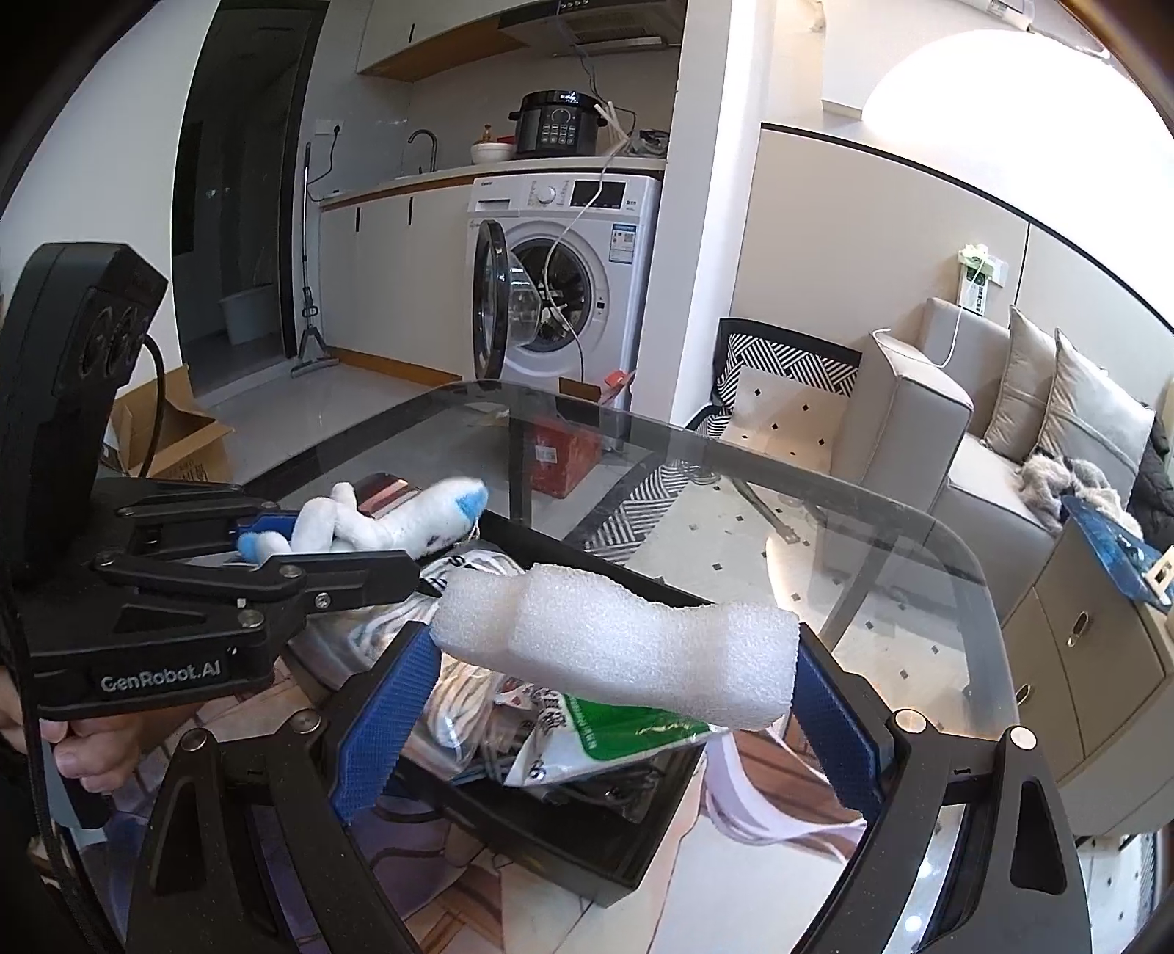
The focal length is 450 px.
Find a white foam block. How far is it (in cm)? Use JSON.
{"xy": [556, 627], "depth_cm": 9.4}
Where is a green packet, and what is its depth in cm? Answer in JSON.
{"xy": [577, 740], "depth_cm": 12.2}
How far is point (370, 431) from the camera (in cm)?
45.1
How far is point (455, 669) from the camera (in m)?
0.146
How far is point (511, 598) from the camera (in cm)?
10.2
